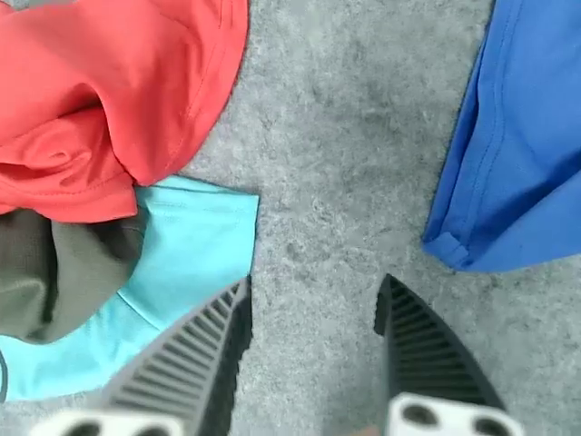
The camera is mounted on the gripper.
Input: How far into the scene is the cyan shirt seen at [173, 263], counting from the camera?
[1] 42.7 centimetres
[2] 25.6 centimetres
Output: [2]
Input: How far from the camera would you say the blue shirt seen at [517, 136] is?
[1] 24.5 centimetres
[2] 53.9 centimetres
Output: [1]
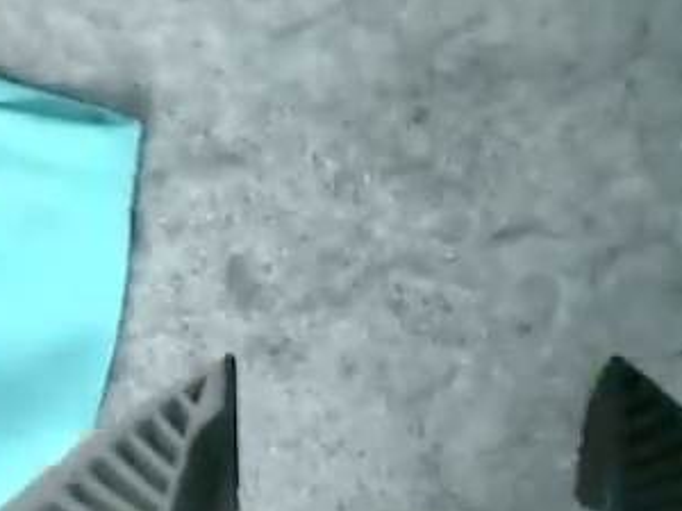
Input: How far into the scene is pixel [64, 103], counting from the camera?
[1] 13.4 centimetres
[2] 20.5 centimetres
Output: [2]
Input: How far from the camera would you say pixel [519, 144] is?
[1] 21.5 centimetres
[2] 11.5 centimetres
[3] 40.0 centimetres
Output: [1]
